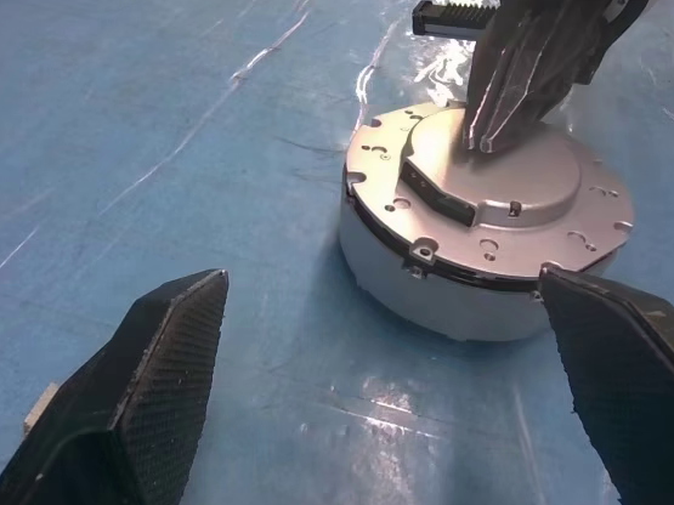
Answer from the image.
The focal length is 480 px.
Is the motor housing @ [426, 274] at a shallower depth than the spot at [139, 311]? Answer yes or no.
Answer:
No
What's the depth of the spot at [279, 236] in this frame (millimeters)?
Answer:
186
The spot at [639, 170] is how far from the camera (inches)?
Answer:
8.6
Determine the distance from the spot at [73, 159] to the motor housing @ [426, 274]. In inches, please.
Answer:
6.5
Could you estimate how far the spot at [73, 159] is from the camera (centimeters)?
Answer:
20.6
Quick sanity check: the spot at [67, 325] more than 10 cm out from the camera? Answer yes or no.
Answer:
Yes
